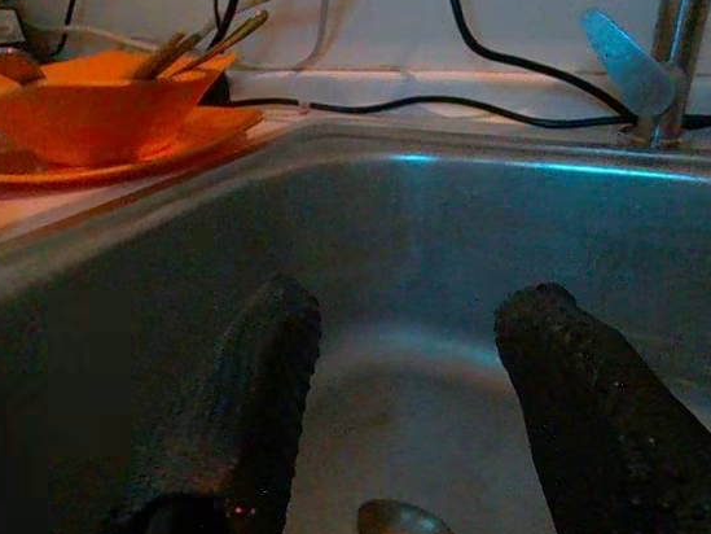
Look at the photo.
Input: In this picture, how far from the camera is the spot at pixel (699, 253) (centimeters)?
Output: approximately 30cm
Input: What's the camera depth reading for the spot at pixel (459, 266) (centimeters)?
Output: approximately 37cm
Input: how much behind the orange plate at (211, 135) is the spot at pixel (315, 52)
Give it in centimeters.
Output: approximately 9cm
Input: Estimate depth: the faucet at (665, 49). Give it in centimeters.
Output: approximately 30cm
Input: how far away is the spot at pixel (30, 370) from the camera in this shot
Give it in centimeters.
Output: approximately 23cm
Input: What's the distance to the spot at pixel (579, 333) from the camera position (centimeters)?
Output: approximately 8cm
